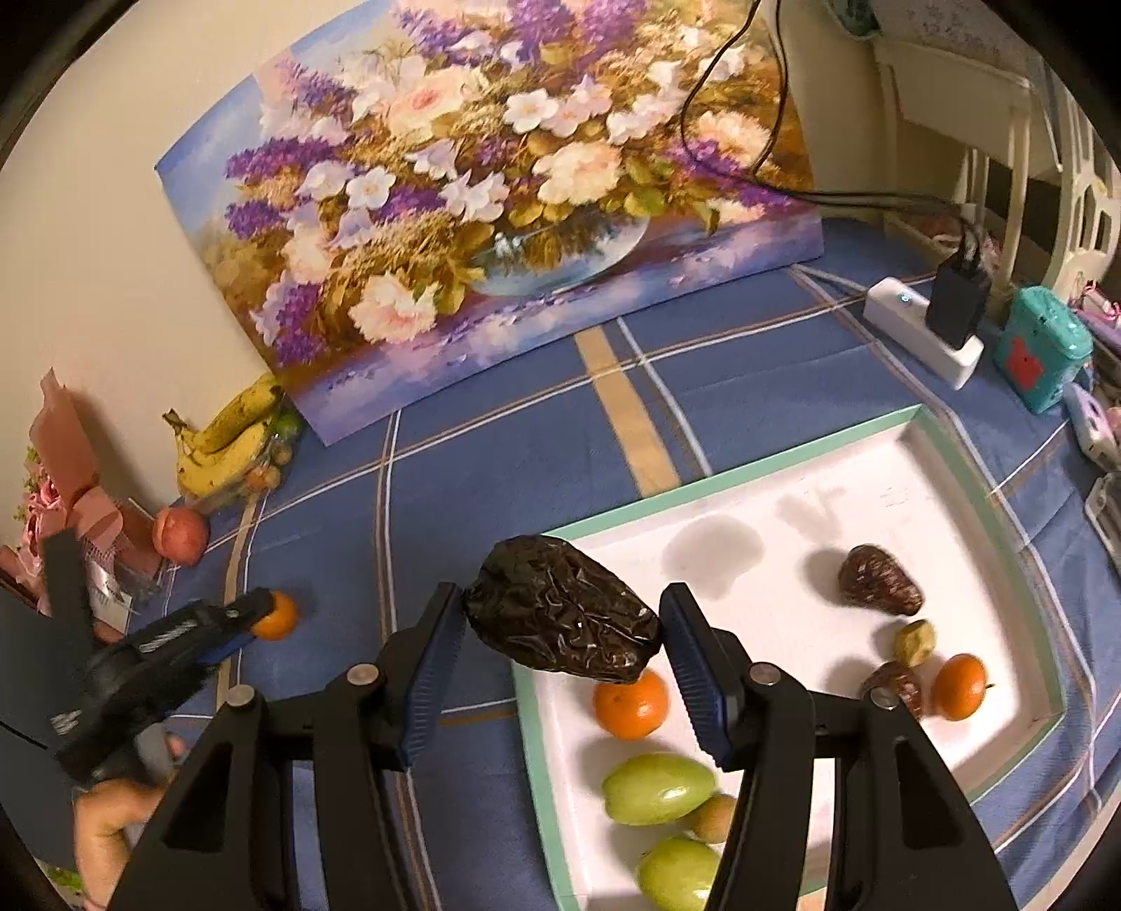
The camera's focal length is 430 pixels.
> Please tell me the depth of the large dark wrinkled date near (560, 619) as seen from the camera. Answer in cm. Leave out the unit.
10.4
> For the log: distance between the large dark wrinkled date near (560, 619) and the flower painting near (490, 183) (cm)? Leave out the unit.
34.1
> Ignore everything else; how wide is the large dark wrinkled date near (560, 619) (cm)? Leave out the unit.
3.5
